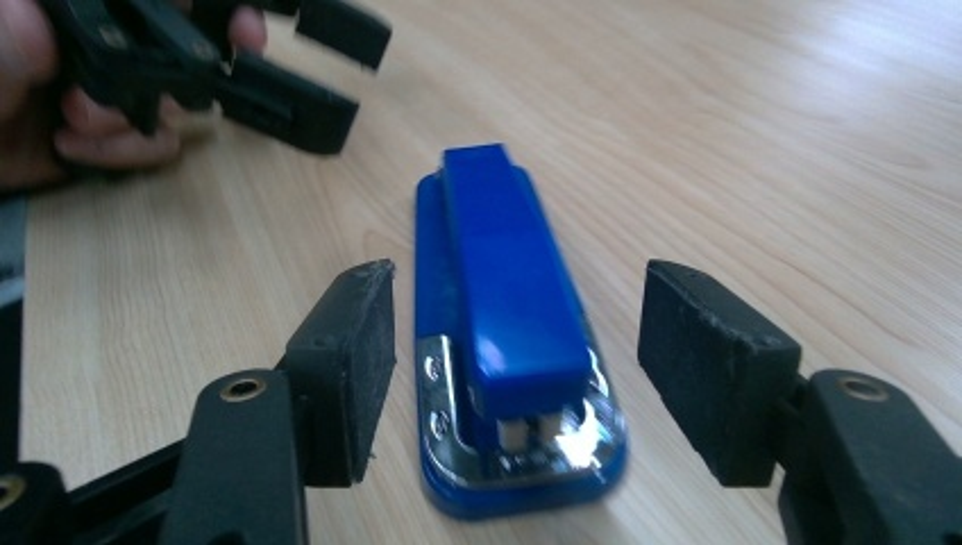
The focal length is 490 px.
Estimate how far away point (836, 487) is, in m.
0.057
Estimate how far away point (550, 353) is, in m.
0.107
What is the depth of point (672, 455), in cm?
13.9
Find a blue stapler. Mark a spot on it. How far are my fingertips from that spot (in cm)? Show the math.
Where the fingertips would meet: at (518, 309), depth ~ 11.2 cm
Blue stapler: at (522, 437), depth ~ 12.7 cm
Forward = object depth - fingertip depth = 12.7 - 11.2 = 1.5 cm
Right of the fingertips ~ 0.2 cm
Down from the fingertips ~ 3.4 cm
Distance = sqrt(forward**2 + right**2 + down**2) = sqrt(1.5**2 + 0.2**2 + 3.4**2) = 3.7 cm
